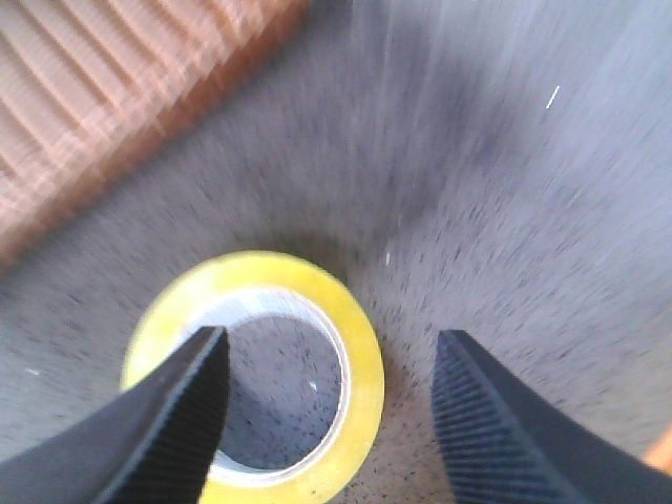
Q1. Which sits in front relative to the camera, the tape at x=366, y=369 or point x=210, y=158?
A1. Out of the tape at x=366, y=369 and point x=210, y=158, closest to the camera is the tape at x=366, y=369.

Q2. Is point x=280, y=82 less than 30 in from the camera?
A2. yes

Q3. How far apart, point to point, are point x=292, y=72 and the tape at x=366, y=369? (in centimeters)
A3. The estimated distance from the tape at x=366, y=369 to point x=292, y=72 is 19.1 cm.

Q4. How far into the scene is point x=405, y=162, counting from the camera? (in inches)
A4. In this image, the depth of point x=405, y=162 is roughly 11.9 in.

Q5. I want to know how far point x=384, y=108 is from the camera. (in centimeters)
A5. From the lens, point x=384, y=108 is about 31.4 cm away.

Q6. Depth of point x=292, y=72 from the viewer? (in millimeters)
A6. The distance between the lens and point x=292, y=72 is 323 mm.

